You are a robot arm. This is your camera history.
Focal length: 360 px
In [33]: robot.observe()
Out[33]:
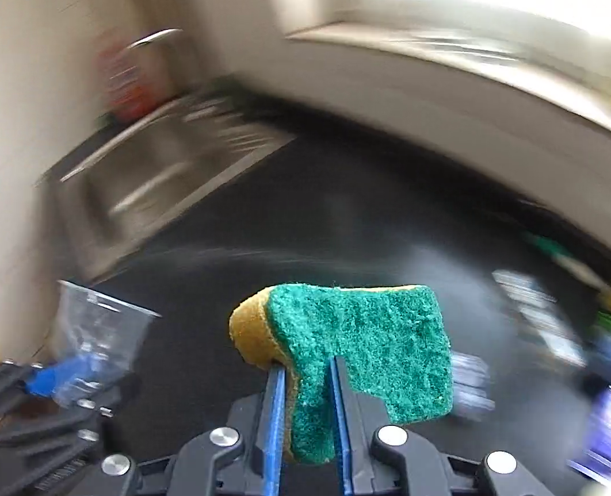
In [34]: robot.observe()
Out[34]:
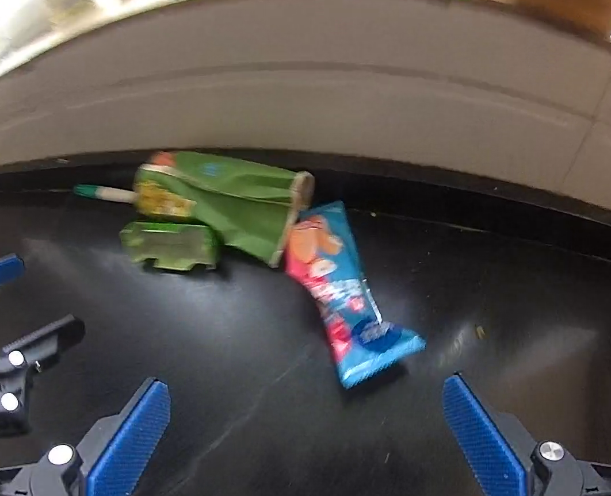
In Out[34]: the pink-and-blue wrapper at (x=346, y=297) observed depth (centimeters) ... 20.1
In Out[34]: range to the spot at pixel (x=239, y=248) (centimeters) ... 25.5
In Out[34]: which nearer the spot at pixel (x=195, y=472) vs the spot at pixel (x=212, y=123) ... spot at pixel (x=195, y=472)
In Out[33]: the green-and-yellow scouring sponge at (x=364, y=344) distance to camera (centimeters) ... 12.5
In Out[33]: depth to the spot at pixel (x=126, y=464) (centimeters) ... 6.0
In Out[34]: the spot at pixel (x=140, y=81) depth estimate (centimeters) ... 23.1
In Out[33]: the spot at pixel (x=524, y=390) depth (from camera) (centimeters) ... 26.2
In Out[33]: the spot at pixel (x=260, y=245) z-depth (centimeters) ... 43.9
